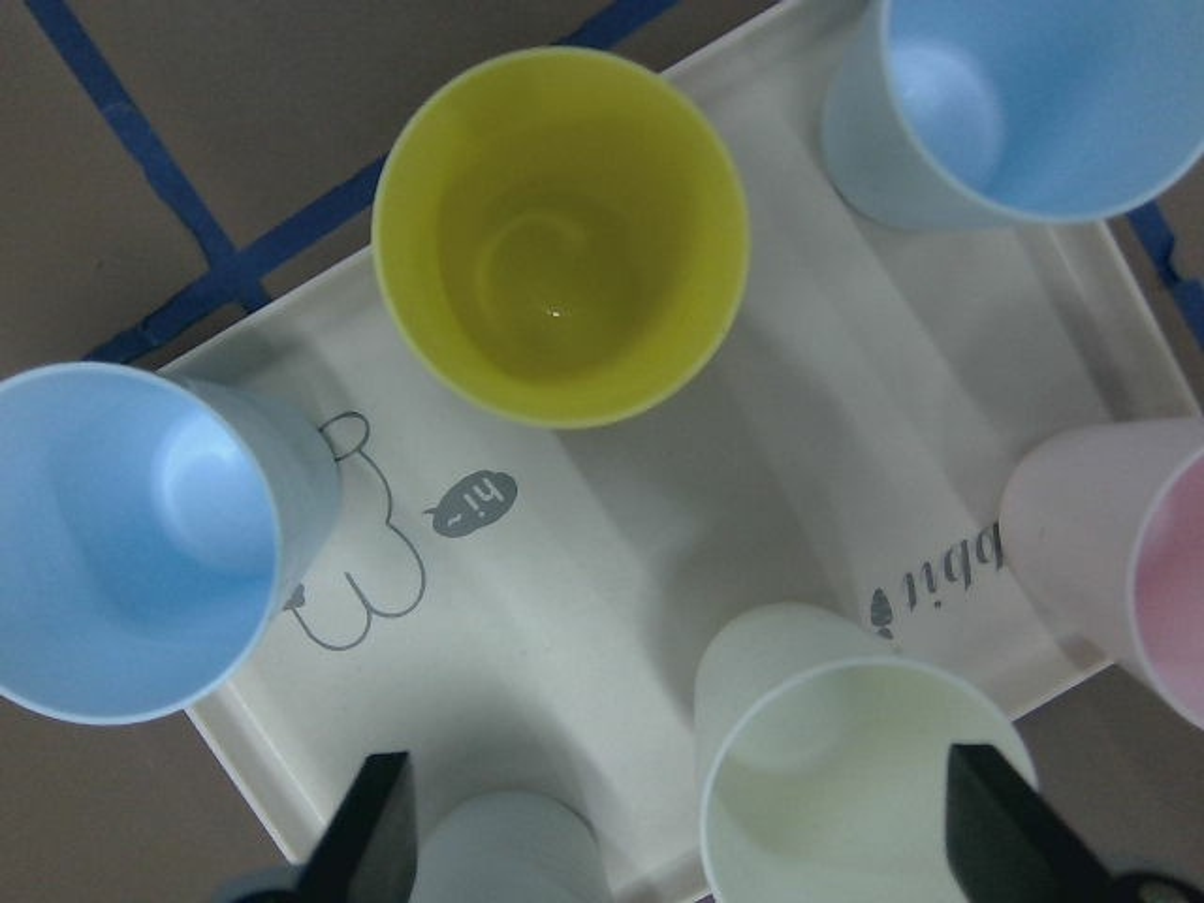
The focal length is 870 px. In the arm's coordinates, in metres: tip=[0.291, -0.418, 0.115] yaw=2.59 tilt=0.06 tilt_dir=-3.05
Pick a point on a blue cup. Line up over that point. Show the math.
Blue cup: at (170, 508)
Spot straight below the gripper: (633, 612)
Offset right in the picture ≈ -0.137 m
Offset up in the picture ≈ 0.037 m
Picture right, in the arm's axes = (cos(yaw), sin(yaw)) = (cos(2.59), sin(2.59)) = (-0.852, 0.524)
Picture up, in the arm's axes = (-sin(yaw), cos(yaw)) = (-0.524, -0.852)
Move = offset right · picture right + offset up · picture up = -0.137 · (-0.852, 0.524) + 0.037 · (-0.524, -0.852) = (0.097, -0.103) m
Target = tip + move = (0.291, -0.418) + (0.097, -0.103) = (0.388, -0.521) m
Distance to move = √(0.097² + (-0.103)²) = 0.141 m
Lined up before moving (within 0.02 m)? 0.141 ≥ 0.02, so no
